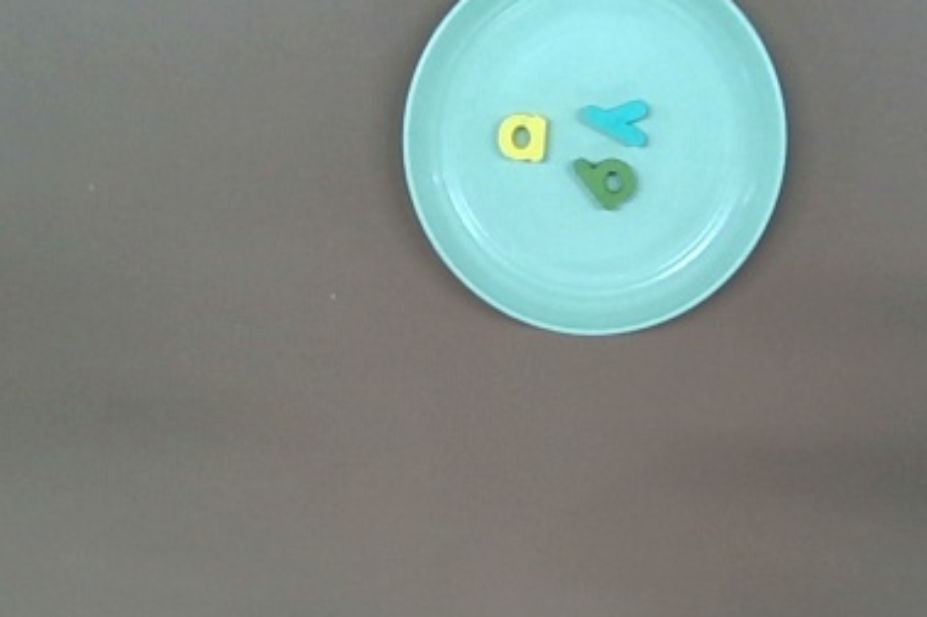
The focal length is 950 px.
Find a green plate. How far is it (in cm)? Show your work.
Location: (487, 268)
Endpoints: (402, 140), (788, 140)
Apparent size = 788 − 402 = 386 px
Physical size ≈ 20.0 cm
Distance from the camera = focal length × physical size ÷ apparent size = 950 × 20.0 ÷ 386 = 49.2 cm
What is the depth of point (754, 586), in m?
0.60
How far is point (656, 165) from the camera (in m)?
0.51
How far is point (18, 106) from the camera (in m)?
0.52
